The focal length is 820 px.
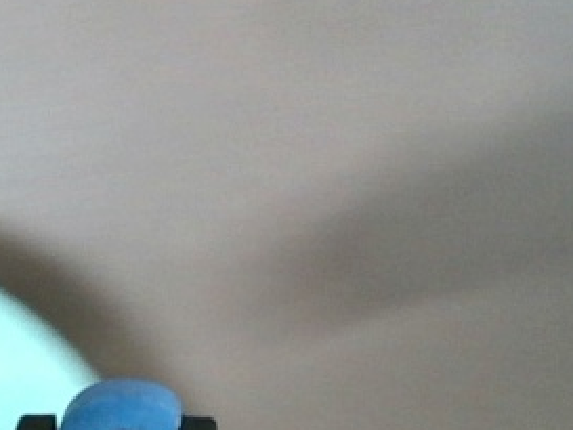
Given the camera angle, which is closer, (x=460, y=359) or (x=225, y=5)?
(x=225, y=5)

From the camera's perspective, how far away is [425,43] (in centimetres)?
23.7

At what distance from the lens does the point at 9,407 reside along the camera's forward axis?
24.6 cm

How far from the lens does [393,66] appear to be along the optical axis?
23.8 cm

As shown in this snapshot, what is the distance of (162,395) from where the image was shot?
0.507 feet

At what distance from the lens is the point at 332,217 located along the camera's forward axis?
24.5cm

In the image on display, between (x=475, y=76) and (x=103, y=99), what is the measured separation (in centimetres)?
10.7

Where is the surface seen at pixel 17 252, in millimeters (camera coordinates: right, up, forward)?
(-84, -12, 245)

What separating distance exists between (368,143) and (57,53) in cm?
9.5

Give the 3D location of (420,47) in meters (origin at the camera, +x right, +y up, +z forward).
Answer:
(0.037, 0.048, 0.237)

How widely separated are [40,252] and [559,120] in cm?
15.7

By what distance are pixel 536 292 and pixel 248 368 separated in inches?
3.44

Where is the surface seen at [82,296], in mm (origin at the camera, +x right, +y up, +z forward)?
(-63, -25, 248)

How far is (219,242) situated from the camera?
0.808 feet

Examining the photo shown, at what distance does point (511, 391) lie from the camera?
25.7 centimetres

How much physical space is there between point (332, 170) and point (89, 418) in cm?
11.9

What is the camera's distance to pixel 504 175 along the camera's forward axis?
244 millimetres

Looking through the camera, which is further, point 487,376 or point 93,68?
point 487,376

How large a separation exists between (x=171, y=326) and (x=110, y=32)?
0.299ft

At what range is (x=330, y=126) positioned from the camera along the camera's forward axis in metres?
0.24
